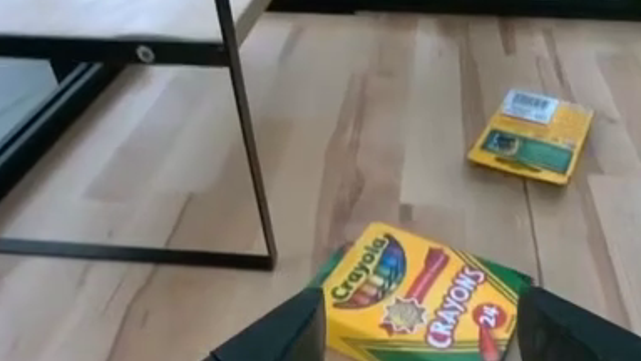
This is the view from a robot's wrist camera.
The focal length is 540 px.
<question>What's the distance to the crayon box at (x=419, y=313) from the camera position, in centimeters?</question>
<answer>Approx. 26.0 cm.</answer>
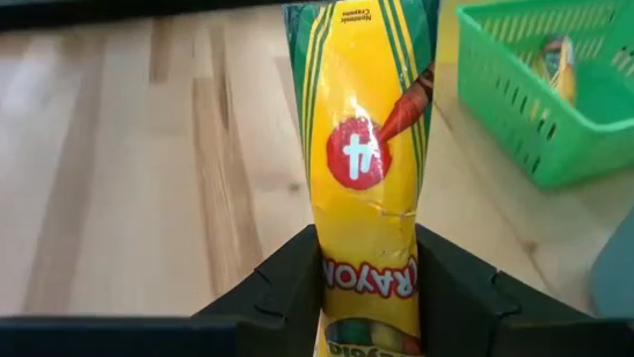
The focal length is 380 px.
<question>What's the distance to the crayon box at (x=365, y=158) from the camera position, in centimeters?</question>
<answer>Approx. 8.1 cm.</answer>
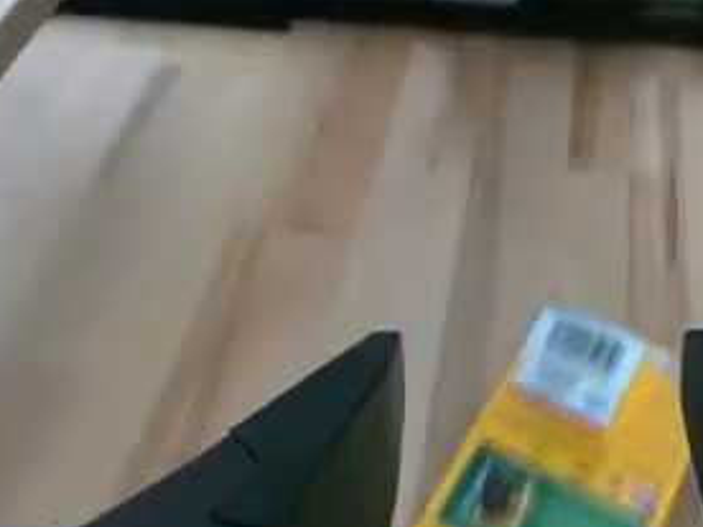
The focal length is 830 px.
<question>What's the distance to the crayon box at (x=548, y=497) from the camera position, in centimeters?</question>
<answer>Approx. 26.8 cm.</answer>
